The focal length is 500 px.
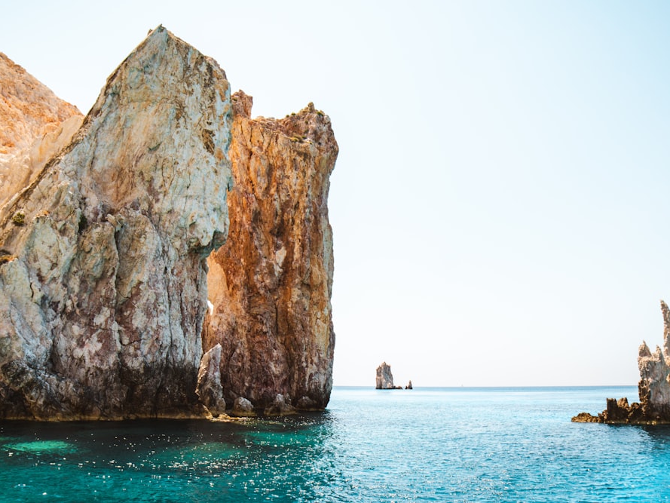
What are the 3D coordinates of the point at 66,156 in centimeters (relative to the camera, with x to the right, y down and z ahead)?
(-1947, -689, 3641)

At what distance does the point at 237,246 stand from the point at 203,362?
54.7 feet

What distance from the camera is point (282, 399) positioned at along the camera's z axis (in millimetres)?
50586

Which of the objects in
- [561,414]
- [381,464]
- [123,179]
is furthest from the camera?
[561,414]

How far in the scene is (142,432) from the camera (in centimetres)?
2862

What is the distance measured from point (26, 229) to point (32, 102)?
36.5m

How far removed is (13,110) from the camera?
56.9 m

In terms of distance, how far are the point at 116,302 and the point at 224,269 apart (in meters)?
19.8

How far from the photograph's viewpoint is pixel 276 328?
56.7 m

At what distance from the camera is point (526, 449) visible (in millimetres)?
31975

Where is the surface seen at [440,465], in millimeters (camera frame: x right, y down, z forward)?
(5411, 10981, 25558)

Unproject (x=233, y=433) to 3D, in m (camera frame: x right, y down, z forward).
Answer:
(-6.41, 11.49, 31.50)

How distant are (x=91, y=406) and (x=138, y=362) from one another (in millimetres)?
3951

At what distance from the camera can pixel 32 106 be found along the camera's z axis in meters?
59.9

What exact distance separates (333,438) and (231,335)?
21.2m

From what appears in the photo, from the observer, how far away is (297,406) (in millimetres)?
56200

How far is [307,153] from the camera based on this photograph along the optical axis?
61567 mm

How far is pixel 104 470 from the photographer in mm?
19243

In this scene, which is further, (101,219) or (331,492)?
(101,219)

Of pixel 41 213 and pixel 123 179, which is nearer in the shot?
pixel 41 213

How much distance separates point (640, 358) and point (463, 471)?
29.0 metres

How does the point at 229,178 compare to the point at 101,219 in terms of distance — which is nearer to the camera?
the point at 101,219

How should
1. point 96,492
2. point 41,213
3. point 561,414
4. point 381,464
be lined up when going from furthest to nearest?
point 561,414, point 41,213, point 381,464, point 96,492
